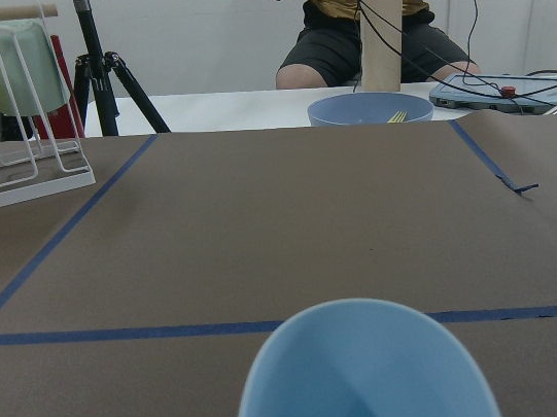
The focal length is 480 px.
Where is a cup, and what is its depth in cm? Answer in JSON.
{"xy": [370, 375], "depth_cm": 19.1}
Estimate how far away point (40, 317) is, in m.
0.311
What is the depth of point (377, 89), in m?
1.217
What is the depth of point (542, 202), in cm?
42.7
